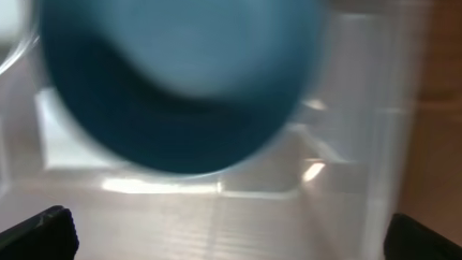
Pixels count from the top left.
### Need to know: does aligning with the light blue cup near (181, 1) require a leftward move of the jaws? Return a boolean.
true

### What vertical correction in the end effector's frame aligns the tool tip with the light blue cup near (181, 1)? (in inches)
In the end effector's frame, the vertical correction needed to align with the light blue cup near (181, 1) is 1.5 in up.

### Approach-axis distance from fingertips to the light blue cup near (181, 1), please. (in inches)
Along the gripper's pointing direction, the light blue cup near (181, 1) lies ahead of the fingertips by 7.8 in.

